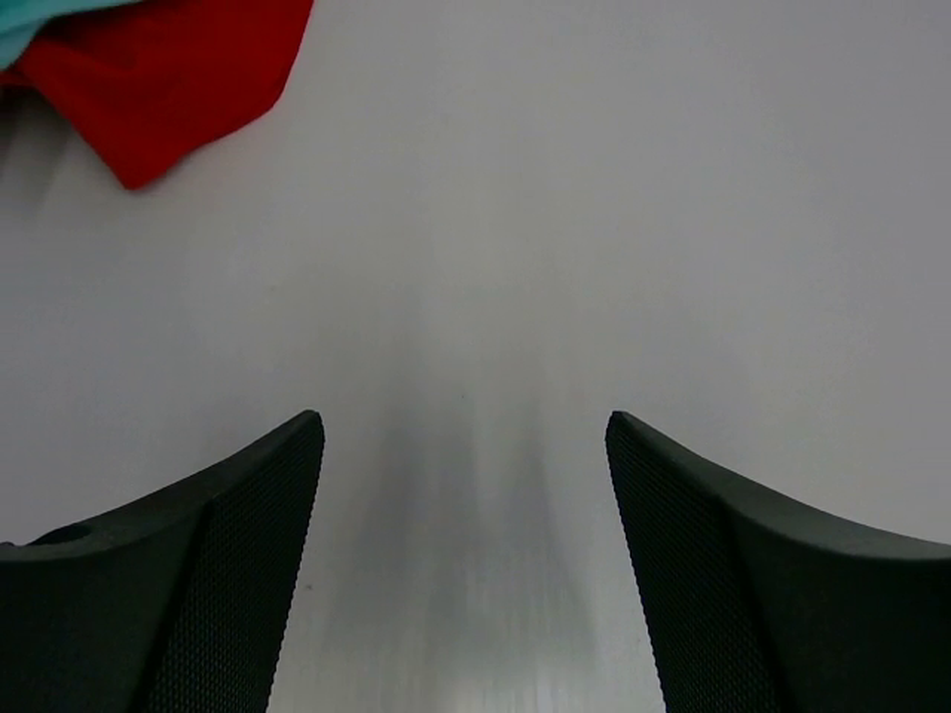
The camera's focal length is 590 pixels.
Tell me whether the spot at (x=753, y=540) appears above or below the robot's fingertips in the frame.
Below
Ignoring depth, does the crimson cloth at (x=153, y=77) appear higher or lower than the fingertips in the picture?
Higher
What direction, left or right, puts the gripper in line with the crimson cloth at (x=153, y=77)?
Left
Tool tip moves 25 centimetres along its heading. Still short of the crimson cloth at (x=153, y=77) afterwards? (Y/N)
N
